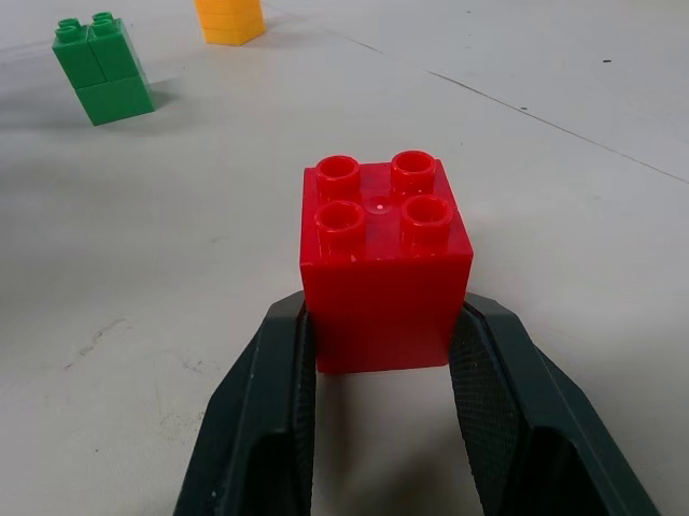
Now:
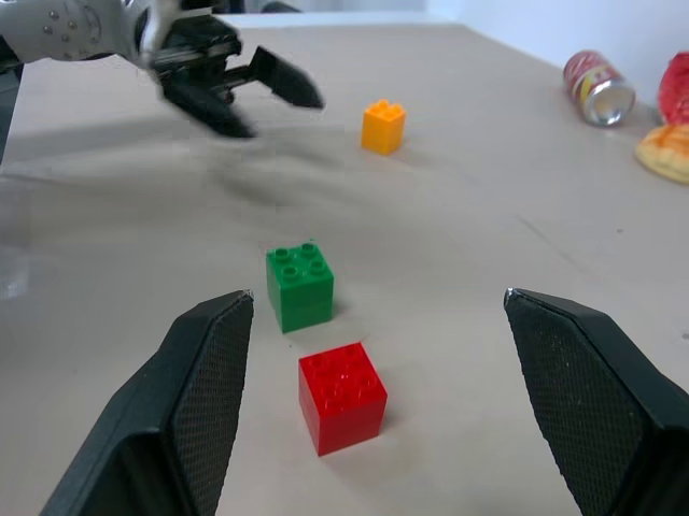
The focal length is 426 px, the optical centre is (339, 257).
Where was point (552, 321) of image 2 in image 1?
on the gripper
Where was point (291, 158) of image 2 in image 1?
hidden
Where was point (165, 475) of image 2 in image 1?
on the gripper
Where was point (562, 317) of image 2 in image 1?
on the gripper
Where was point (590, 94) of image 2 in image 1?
out of view
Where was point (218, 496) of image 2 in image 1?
on the gripper
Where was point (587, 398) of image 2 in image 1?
on the gripper
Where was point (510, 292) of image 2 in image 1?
on the gripper
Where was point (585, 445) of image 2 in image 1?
on the gripper
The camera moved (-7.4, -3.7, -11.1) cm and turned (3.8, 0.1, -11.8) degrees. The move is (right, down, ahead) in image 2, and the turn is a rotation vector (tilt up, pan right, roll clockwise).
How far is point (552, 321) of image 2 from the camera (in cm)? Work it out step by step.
Same point in image 1: it moves with the camera, so can't triangulate
Estimated depth ≈ 8.0 cm
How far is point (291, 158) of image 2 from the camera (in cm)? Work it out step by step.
Same point in image 1: hidden, so can't triangulate
Estimated depth ≈ 40.6 cm
